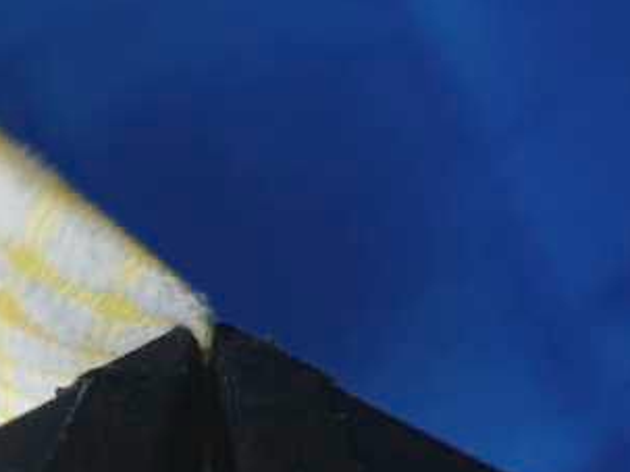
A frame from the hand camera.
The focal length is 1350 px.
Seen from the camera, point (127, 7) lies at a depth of 30 centimetres.
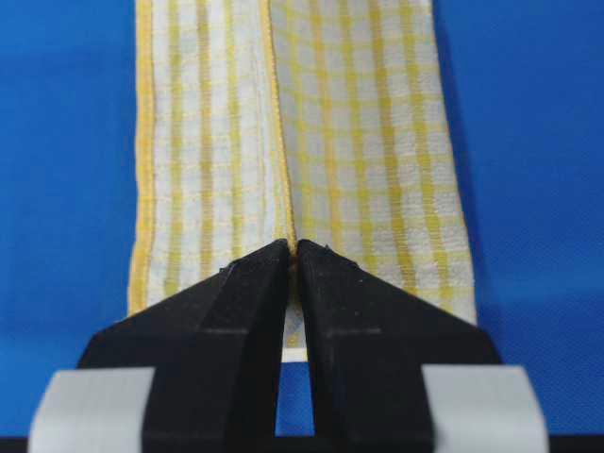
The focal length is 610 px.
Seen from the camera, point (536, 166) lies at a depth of 25 centimetres.
